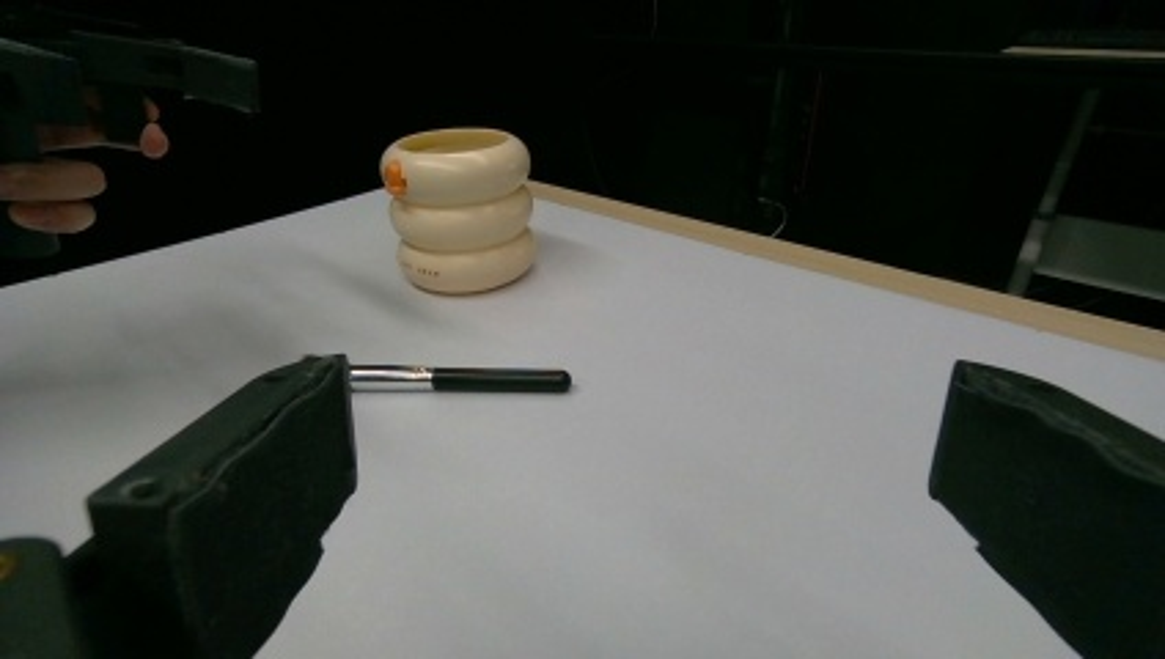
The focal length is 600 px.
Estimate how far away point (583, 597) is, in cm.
21.5
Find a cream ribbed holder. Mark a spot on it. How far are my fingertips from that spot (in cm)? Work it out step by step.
Where the fingertips would meet: at (628, 364), depth ≈ 11.2 cm
Cream ribbed holder: at (454, 171), depth ≈ 38.0 cm
Ahead = object depth - fingertip depth = 38.0 - 11.2 = 26.8 cm
Right of the fingertips ≈ -8.9 cm
Down from the fingertips ≈ -10.7 cm
Straight-line distance = √(ahead² + right² + down²) = √(26.8² + (-8.9)² + (-10.7)²) = 30.2 cm
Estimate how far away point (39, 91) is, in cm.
20.1
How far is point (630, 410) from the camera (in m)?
0.308
